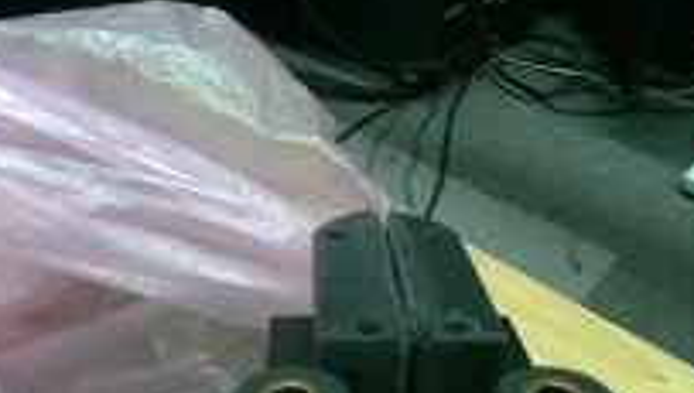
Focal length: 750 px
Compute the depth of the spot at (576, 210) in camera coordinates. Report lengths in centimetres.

The depth is 152.6 cm.

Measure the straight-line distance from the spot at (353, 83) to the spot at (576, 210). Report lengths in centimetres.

approx 58.0 cm

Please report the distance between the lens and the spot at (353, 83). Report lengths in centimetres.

Its depth is about 175.0 cm.

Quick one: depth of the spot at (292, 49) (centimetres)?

That's 173.6 cm.

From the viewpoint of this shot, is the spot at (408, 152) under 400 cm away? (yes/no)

Yes.

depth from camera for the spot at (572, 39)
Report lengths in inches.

Roughly 80.3 in.

